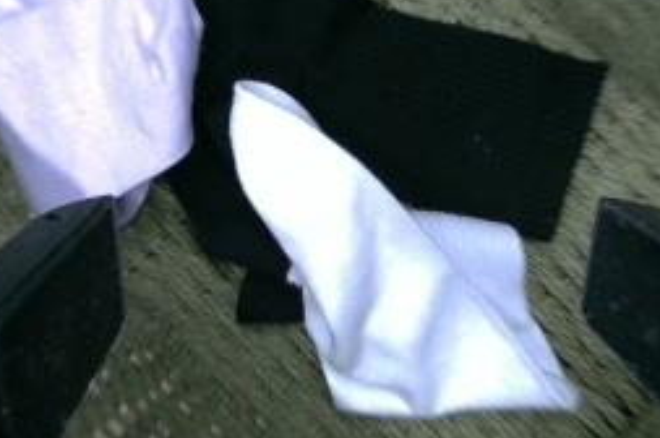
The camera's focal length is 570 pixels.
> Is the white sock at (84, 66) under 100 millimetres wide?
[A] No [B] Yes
[B] Yes
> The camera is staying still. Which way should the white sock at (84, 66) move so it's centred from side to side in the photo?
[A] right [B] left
[A] right
